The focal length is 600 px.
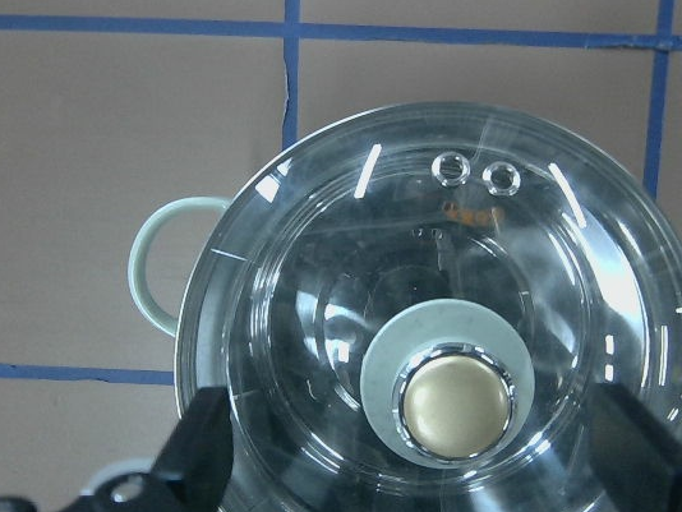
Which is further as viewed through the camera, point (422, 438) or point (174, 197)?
point (174, 197)

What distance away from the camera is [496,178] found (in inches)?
9.84

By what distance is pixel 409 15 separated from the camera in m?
0.388

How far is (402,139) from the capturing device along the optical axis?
0.863ft

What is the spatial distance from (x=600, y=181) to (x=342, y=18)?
0.214 meters

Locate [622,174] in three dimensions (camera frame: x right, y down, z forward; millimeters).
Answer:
(120, -35, 251)

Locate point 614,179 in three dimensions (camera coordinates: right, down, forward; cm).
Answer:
(11.8, -3.3, 25.3)

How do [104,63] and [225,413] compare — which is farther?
[104,63]

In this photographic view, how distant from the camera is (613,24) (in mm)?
382

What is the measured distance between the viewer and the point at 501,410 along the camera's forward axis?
20.8 centimetres

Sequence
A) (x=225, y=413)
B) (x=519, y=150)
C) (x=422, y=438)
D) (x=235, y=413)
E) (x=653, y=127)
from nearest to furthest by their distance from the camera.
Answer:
1. (x=225, y=413)
2. (x=422, y=438)
3. (x=519, y=150)
4. (x=235, y=413)
5. (x=653, y=127)

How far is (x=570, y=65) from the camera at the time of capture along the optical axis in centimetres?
38.6

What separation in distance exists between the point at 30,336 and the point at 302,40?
0.903ft

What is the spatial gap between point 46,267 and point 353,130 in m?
0.267

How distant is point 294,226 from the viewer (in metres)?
0.283

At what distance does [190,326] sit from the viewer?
27.5cm

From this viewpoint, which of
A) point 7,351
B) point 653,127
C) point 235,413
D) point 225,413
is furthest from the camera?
point 7,351

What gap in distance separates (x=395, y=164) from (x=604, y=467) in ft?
0.553

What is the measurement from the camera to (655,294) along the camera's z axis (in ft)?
0.860

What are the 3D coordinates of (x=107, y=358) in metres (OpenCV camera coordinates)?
(-0.161, 0.071, 0.421)

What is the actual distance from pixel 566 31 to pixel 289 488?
32.6 centimetres

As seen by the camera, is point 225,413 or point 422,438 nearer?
point 225,413

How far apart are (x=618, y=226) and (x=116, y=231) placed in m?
0.315
